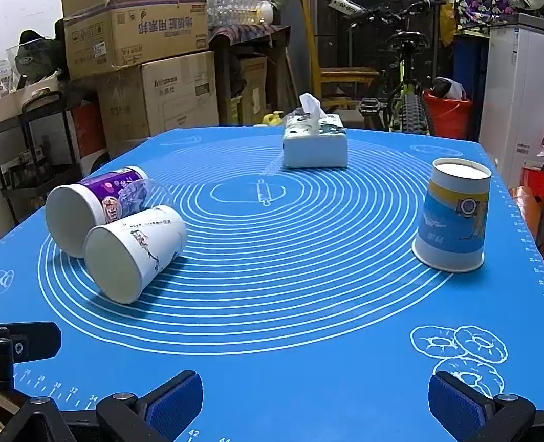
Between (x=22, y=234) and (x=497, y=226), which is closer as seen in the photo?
(x=497, y=226)

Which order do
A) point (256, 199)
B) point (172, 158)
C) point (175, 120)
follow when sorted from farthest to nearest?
point (175, 120)
point (172, 158)
point (256, 199)

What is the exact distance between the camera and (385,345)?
0.233 metres

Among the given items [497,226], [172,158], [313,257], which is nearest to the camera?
[313,257]

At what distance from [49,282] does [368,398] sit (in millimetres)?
321

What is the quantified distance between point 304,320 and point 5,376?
198 millimetres

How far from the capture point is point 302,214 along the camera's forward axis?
0.410 metres

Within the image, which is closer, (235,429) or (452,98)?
(235,429)

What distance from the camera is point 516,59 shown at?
3.814ft

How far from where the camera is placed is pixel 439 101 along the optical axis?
1.946 m

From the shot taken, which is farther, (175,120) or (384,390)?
(175,120)

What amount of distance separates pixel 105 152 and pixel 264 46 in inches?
36.76

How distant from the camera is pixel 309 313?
26.9 cm

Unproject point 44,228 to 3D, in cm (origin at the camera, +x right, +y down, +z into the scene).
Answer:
(-31.2, -0.3, 46.0)

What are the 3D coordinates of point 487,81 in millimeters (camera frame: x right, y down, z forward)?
(1063, -772, 1663)

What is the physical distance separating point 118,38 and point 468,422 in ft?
3.939

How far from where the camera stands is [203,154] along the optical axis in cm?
64.5

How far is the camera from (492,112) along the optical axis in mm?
1570

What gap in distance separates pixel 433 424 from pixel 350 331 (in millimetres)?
89

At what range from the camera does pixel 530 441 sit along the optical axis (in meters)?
0.066

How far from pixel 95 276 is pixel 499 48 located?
182.7 centimetres

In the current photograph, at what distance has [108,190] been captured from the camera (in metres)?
0.384

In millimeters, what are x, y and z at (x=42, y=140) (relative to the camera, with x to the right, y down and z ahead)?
(-889, -345, 1273)
